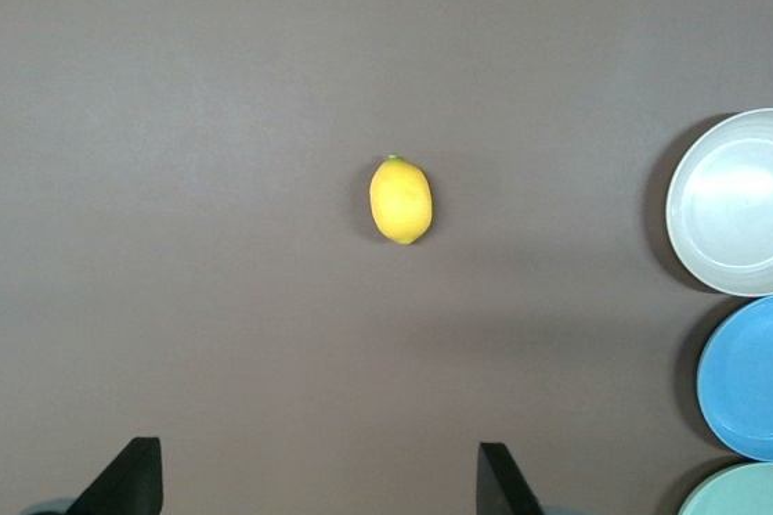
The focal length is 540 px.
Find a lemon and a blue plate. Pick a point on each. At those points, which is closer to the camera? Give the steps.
Lemon: at (400, 187), depth ~ 53.1 cm
Blue plate: at (744, 374), depth ~ 60.2 cm
Depths: 53.1 < 60.2
Closer: lemon
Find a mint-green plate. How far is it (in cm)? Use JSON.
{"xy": [739, 512], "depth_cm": 62.6}
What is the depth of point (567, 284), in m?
0.600
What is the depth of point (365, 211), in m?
0.592
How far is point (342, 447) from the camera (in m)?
0.635
